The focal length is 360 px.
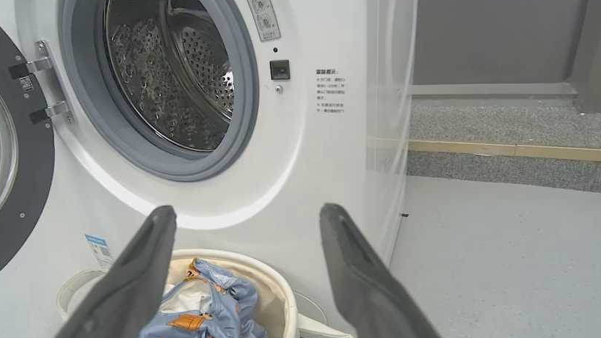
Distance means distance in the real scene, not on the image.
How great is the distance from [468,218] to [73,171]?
89.0 centimetres

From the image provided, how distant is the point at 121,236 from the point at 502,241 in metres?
0.82

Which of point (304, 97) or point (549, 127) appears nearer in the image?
point (304, 97)

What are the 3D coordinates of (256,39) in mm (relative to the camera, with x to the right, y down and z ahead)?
(-51, -146, 404)

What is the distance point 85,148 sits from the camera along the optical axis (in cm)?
60.8

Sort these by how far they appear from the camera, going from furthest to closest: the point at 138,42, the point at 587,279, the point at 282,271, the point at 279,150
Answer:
the point at 587,279 → the point at 138,42 → the point at 282,271 → the point at 279,150

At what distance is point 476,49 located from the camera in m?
1.18

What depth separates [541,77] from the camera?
1179 millimetres

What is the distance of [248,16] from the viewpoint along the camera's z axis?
39.3 cm

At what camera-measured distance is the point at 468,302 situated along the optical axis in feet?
2.37

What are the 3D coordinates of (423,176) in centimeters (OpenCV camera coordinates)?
(35.0, 2.1, 111.2)

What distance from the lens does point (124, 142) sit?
572mm

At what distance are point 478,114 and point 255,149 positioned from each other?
901 millimetres

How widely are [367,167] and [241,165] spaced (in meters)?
0.18

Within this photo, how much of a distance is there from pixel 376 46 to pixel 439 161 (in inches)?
29.60

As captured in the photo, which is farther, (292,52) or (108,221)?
(108,221)

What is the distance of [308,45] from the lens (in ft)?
1.21

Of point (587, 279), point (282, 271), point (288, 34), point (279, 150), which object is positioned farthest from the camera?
point (587, 279)

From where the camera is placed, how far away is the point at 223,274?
1.735 feet

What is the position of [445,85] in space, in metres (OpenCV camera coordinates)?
(0.463, -0.273, 1.251)

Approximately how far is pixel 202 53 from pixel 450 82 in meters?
0.85

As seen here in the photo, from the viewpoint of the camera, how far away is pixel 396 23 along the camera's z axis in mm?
493

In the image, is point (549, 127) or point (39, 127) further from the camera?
point (549, 127)
